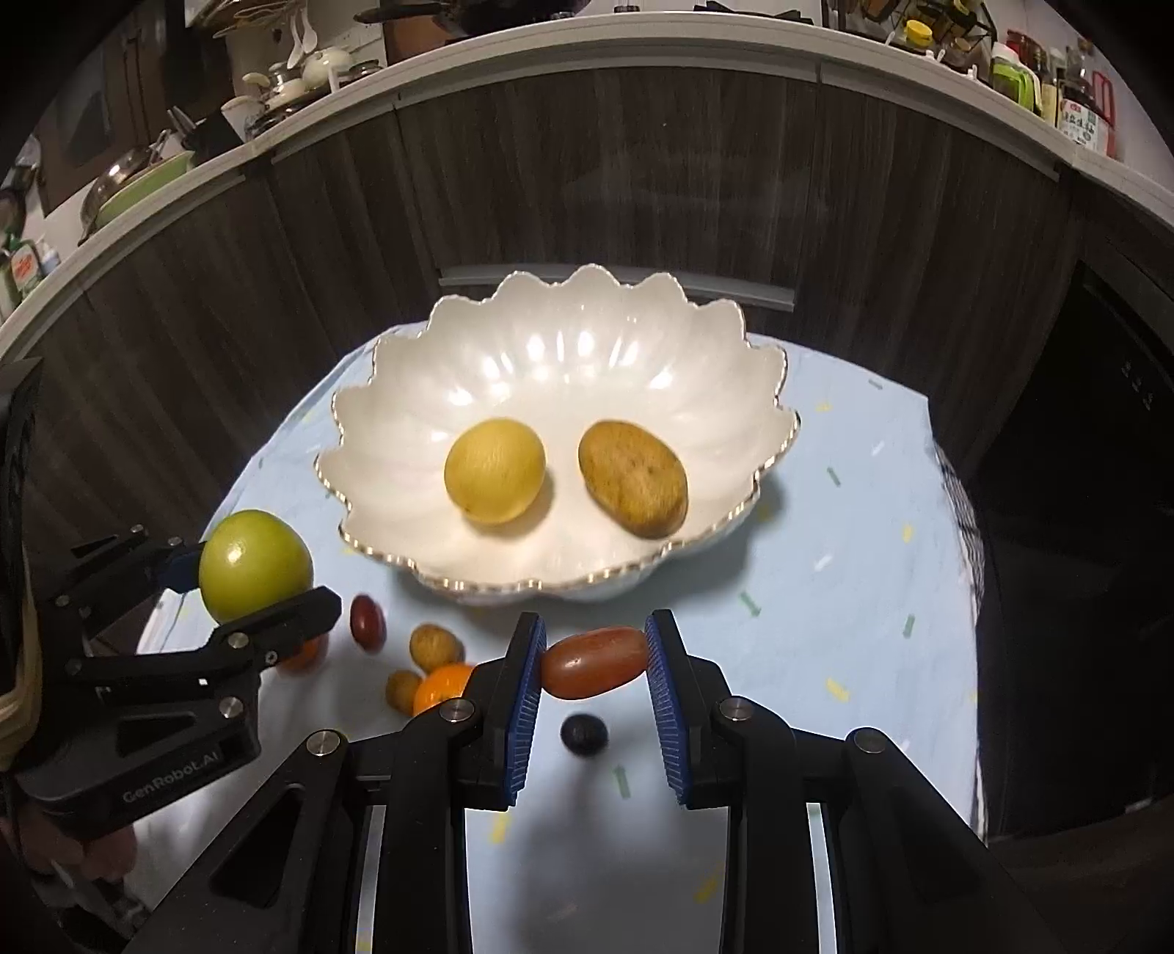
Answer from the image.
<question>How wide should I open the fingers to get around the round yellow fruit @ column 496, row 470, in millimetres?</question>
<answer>58</answer>
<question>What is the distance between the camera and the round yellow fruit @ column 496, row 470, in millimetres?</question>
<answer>225</answer>
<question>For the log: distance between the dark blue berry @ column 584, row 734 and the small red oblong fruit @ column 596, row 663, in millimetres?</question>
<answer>94</answer>
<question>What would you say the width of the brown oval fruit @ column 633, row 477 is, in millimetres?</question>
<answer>50</answer>
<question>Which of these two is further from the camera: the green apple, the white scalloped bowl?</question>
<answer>white scalloped bowl</answer>
